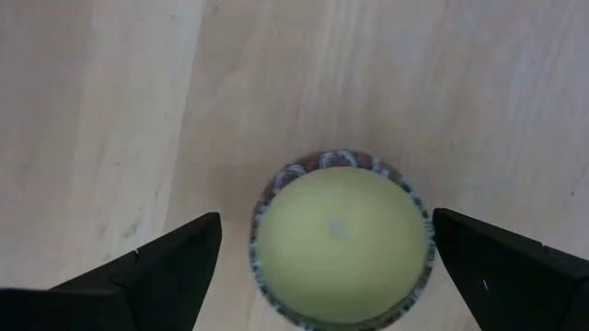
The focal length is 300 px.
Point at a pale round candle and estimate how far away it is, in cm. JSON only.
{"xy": [342, 242], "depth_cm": 9.9}
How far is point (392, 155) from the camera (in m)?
0.12
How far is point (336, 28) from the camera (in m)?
0.12
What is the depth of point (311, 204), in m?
0.10
